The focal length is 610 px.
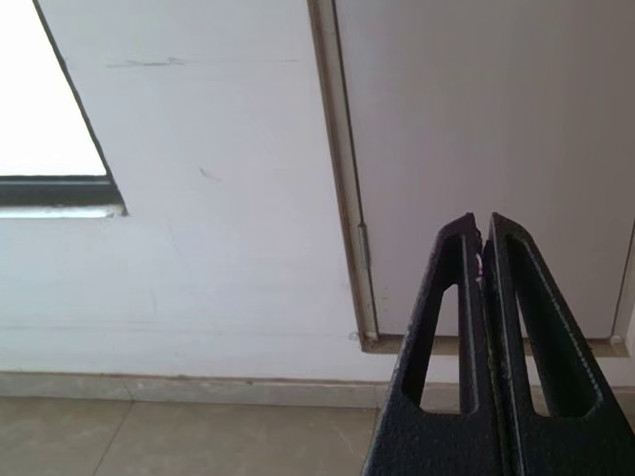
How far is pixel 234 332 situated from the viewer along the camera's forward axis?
55.80 inches

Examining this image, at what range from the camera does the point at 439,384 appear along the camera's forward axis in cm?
136.0

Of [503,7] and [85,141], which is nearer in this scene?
[503,7]

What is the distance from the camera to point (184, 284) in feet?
4.45

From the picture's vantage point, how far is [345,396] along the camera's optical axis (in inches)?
57.06

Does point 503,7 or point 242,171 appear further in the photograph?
point 242,171

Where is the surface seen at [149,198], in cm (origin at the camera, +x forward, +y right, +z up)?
(122.8, -31.0, 7.5)

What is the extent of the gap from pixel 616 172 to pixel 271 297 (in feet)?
2.44

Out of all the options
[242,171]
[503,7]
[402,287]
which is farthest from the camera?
[402,287]

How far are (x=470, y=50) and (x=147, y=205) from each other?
684mm

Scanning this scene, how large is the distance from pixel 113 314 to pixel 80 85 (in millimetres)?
562

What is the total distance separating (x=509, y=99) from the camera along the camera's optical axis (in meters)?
0.96

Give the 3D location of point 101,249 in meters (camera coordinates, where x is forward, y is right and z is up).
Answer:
(1.344, -0.433, -0.025)

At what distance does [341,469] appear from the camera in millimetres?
1336

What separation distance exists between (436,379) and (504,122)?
0.64 m

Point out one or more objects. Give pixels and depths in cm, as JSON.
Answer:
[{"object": "plain white door", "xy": [500, 104], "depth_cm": 96.4}]

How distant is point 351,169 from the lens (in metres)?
1.11

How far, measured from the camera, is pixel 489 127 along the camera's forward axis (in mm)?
993
